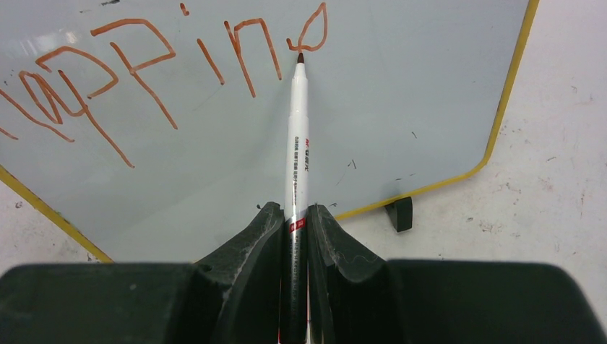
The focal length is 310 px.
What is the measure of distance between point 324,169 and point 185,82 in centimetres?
9.8

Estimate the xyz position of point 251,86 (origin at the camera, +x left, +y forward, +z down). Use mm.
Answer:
(25, 152, -42)

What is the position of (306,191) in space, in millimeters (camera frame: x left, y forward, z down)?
(-1, 135, 8)

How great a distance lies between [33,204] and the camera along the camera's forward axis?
173 mm

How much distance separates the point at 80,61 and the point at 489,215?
29.7 centimetres

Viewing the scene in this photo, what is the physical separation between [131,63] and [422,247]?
0.239 metres

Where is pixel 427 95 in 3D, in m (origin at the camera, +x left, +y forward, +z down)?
(-0.070, 0.178, -0.043)

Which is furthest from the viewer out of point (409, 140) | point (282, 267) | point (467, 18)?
point (409, 140)

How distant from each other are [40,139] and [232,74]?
0.099 meters

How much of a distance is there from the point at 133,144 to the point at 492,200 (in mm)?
275

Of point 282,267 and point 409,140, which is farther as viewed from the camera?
point 409,140

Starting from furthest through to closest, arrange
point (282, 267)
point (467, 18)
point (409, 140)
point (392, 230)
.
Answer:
point (392, 230), point (409, 140), point (467, 18), point (282, 267)

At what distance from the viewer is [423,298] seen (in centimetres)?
3.0

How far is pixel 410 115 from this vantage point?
0.186m

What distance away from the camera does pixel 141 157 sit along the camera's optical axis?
0.552ft

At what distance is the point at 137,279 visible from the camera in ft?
0.102

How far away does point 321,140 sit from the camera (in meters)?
0.185

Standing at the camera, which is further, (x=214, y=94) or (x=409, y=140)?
(x=409, y=140)

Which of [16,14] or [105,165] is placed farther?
[105,165]

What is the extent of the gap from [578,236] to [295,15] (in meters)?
0.285

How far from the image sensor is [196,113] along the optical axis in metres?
0.157

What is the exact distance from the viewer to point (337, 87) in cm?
16.2

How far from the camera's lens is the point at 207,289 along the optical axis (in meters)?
0.038
